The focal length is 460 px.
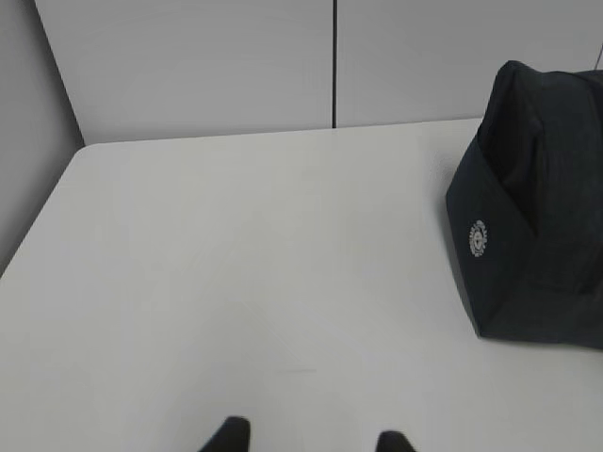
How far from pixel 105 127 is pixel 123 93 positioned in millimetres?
66

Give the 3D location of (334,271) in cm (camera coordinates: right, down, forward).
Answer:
(3.5, 6.3, 48.5)

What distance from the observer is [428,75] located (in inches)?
26.88

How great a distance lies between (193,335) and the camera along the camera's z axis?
42.8 centimetres

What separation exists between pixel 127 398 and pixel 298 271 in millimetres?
195

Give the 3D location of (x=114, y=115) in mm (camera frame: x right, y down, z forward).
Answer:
(-276, -141, 688)

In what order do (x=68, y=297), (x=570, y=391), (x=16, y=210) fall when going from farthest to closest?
(x=16, y=210) > (x=68, y=297) > (x=570, y=391)

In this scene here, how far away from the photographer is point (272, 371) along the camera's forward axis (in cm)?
39.7

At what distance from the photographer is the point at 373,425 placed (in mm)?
359

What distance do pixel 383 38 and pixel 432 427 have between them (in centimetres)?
49.4

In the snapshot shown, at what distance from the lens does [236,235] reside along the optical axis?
53.2 centimetres

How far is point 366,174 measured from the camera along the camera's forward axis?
0.619m

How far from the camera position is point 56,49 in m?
0.622

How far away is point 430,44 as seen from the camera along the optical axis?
0.652 m

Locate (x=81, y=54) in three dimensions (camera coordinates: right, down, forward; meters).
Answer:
(-0.295, -0.211, 0.628)

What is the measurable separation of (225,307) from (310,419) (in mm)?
138

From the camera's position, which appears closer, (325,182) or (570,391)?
(570,391)

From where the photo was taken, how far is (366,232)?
0.531 metres

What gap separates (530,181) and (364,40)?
0.364 m

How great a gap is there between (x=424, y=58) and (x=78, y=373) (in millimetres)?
576

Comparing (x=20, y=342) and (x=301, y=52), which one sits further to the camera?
(x=301, y=52)

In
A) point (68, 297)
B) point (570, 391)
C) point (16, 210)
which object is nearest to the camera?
point (570, 391)

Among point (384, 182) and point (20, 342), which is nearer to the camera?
point (20, 342)
